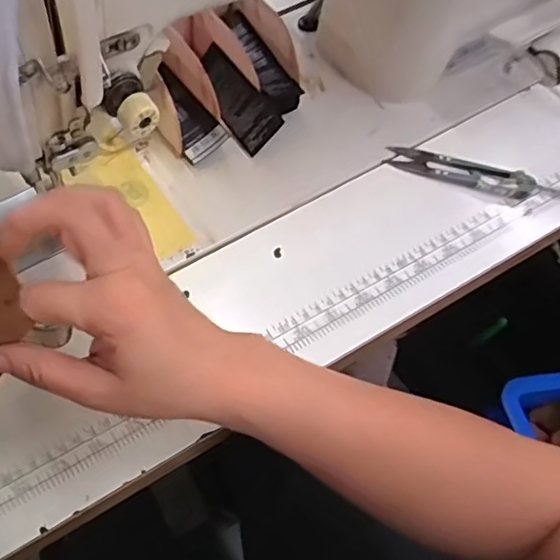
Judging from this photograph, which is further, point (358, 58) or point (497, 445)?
point (358, 58)

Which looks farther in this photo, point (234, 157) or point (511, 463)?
point (234, 157)

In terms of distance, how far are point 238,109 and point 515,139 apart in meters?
0.212

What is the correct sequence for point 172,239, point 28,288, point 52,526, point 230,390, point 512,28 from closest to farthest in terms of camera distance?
point 28,288 < point 230,390 < point 52,526 < point 172,239 < point 512,28

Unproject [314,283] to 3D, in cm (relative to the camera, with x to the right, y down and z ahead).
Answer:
(2.0, 0.4, 40.8)

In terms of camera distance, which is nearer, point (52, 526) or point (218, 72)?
point (52, 526)

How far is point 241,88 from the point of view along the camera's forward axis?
464 millimetres

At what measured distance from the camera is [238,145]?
460 mm

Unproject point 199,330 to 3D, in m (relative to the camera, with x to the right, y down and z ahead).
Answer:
(-0.039, 0.024, 0.271)

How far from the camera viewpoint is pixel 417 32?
0.462 meters

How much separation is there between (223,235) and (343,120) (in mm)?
149

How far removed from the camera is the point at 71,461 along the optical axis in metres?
0.316

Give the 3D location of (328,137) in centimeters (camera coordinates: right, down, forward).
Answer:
(3.2, -11.0, 48.1)

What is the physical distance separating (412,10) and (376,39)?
33 mm

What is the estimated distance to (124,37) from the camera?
287mm

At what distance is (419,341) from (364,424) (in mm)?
817

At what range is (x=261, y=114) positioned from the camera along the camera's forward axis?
0.450 metres

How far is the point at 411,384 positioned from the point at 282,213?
0.751 m

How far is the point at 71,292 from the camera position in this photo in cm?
24.0

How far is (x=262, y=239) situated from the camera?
1.375ft

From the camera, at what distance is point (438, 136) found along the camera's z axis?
19.95 inches

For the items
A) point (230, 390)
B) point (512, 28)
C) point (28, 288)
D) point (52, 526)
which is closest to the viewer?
point (28, 288)
